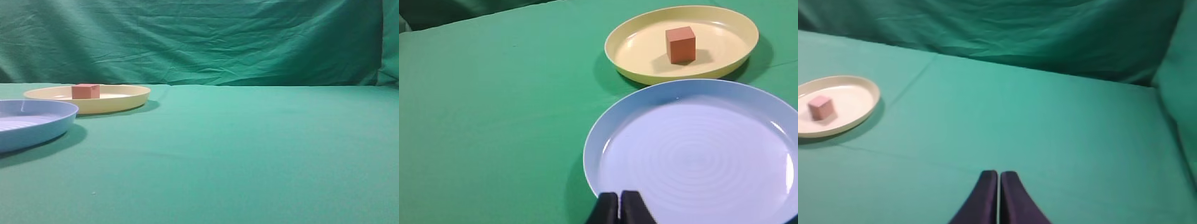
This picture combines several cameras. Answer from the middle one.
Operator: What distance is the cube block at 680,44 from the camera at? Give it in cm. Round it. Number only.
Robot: 44
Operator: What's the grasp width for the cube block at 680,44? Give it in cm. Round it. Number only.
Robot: 4
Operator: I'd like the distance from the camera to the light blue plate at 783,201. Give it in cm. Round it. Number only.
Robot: 27
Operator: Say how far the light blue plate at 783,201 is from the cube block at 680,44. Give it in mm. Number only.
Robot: 237
